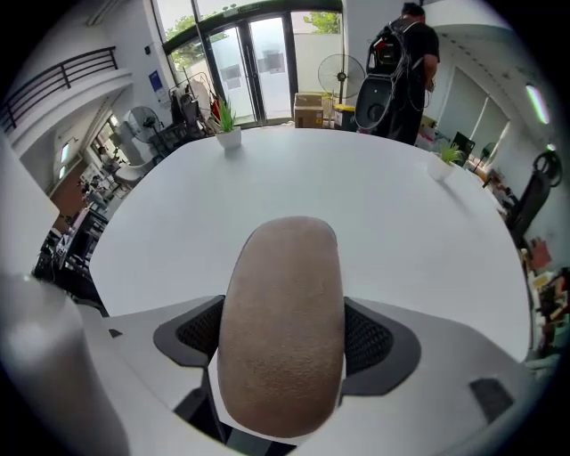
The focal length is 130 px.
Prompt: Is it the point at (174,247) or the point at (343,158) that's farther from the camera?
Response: The point at (343,158)

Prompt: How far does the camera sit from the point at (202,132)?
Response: 1796 mm

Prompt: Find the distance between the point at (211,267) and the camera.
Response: 150 mm

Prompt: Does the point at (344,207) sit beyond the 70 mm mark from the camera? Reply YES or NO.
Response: YES

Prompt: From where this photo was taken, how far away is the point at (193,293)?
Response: 135 mm

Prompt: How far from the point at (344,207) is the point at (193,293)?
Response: 223 mm

